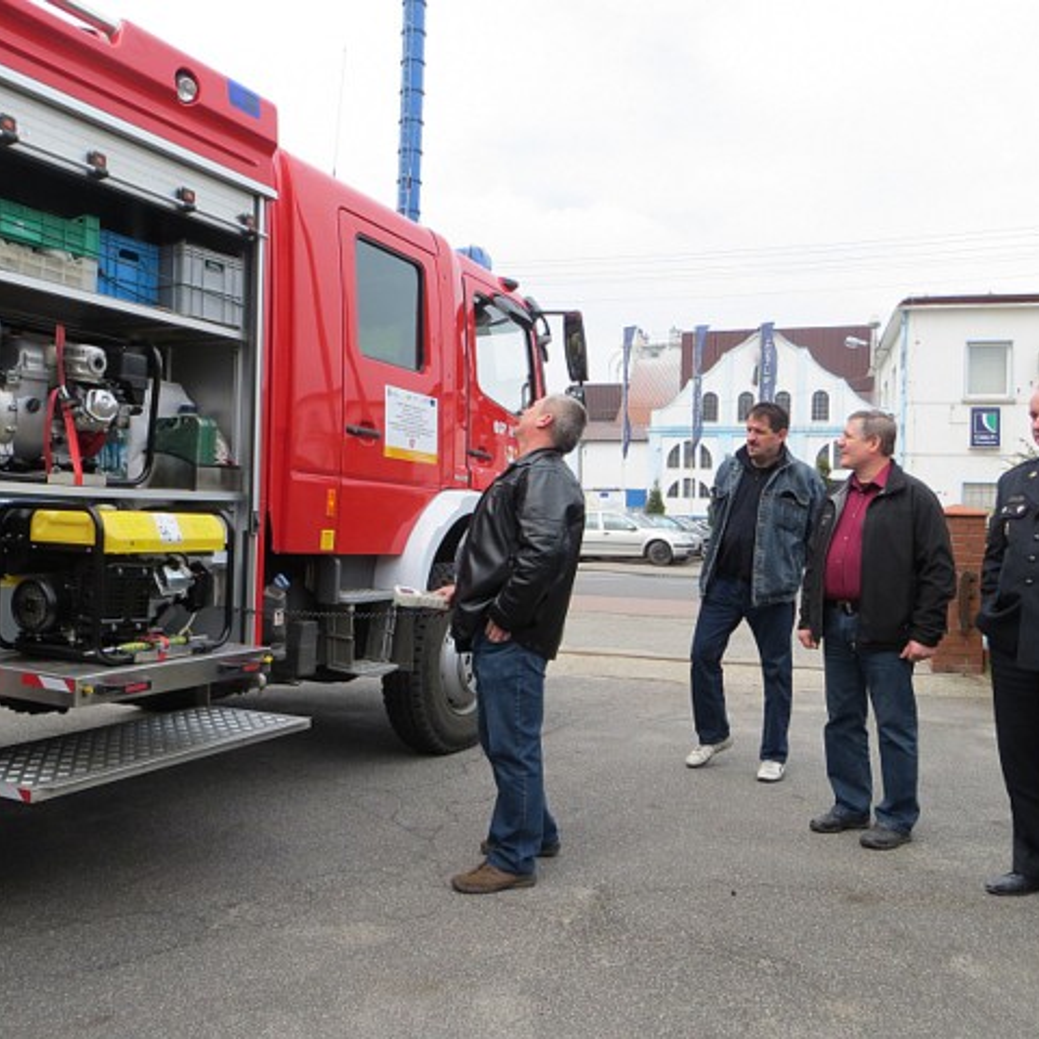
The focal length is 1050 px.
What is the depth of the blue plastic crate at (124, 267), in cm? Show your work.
Endpoints: (102, 230), (153, 305)
Physical size: about 35.7 cm
Size in pixels = sqrt((153 - 102)^2 + (305 - 230)^2) = 91 px
Depth = focal length * physical size / size in pixels = 1050 * 35.7 / 91 = 411.9 cm
